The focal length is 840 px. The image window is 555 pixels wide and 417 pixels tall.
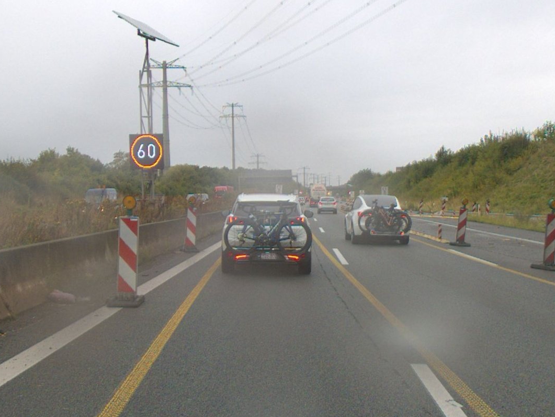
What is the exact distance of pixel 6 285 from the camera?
34.5 feet

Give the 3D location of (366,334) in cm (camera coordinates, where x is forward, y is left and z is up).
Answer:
(967, -102, -137)

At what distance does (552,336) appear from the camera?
31.4ft

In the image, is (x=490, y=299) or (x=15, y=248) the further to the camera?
(x=490, y=299)

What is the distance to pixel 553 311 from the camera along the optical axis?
11630 mm

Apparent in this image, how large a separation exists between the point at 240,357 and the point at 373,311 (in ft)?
12.0

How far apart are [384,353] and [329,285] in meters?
6.49

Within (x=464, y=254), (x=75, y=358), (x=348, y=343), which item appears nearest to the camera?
(x=75, y=358)

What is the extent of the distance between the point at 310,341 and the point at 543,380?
277 centimetres

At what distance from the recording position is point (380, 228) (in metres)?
26.8

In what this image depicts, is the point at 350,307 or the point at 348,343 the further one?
the point at 350,307

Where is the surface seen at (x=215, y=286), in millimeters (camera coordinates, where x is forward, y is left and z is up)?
(14299, 1047, -1250)

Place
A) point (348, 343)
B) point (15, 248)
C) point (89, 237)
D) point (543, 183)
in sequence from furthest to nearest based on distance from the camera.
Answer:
point (543, 183) → point (89, 237) → point (15, 248) → point (348, 343)

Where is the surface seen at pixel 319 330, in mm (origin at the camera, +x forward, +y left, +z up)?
(9885, -495, -1355)

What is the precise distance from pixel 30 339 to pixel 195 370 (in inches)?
97.7

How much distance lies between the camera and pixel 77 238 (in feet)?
46.3

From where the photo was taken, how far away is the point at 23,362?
25.5 ft

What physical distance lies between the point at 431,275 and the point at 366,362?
30.1 ft

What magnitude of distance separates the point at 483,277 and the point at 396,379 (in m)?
9.87

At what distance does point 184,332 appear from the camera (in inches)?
374

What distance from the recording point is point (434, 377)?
7223mm

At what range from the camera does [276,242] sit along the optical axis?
52.1 feet

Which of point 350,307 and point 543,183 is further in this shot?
point 543,183
